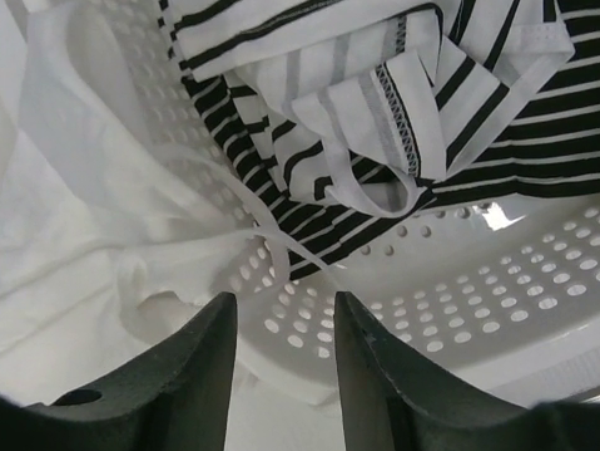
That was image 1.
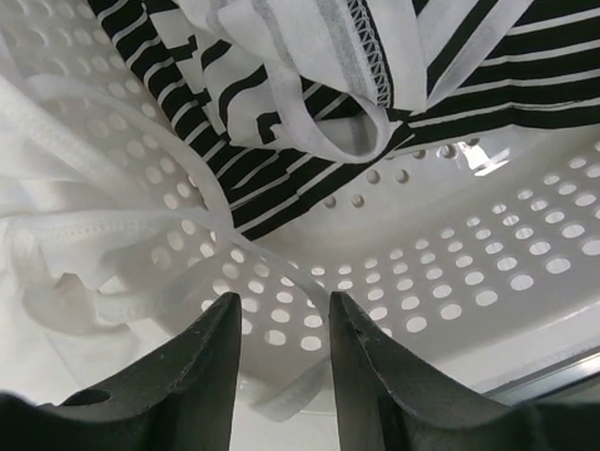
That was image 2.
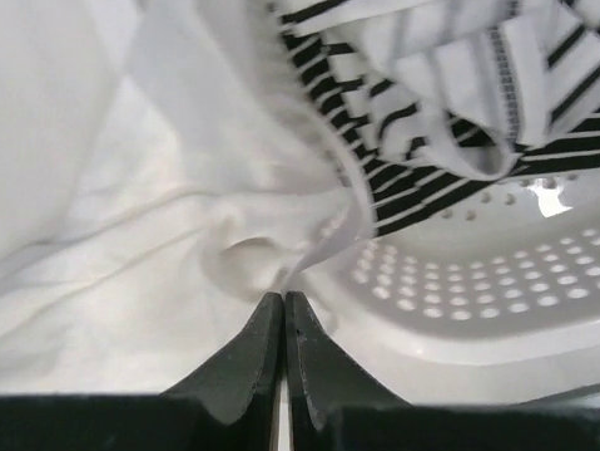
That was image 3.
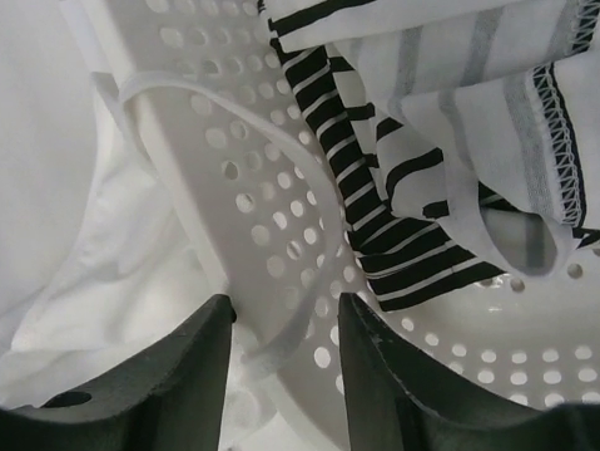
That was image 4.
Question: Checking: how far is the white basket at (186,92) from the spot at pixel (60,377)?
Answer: 25.2 centimetres

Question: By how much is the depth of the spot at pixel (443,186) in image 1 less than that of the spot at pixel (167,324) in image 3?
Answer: 8.7 centimetres

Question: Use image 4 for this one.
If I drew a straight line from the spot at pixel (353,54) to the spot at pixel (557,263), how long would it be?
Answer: 9.1 centimetres

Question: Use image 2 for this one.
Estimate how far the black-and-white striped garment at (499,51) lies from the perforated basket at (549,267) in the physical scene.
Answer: 7.4 centimetres

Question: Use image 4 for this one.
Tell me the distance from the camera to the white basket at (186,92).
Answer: 15.3 centimetres

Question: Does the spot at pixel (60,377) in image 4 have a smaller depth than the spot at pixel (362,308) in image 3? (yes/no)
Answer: no

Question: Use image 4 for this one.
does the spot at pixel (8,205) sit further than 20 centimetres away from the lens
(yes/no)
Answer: yes

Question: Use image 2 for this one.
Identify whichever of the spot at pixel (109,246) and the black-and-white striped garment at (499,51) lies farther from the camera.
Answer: the black-and-white striped garment at (499,51)

